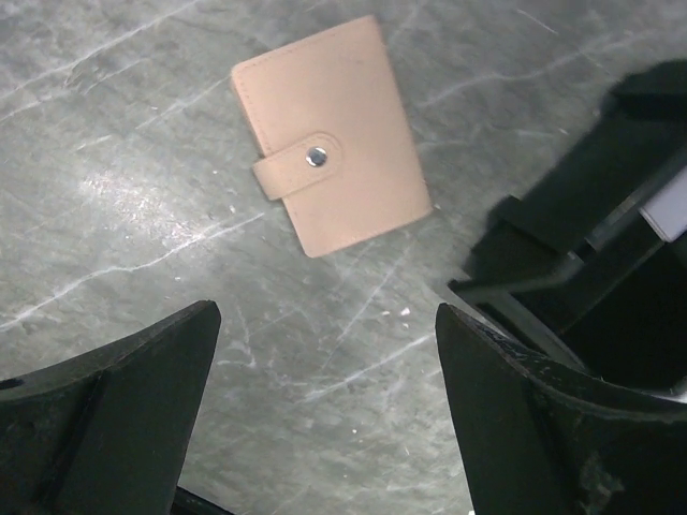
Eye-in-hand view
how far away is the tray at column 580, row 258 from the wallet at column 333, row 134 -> ~128 millimeters.
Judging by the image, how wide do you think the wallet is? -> ~80 millimeters.
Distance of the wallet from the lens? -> ~211 millimeters.
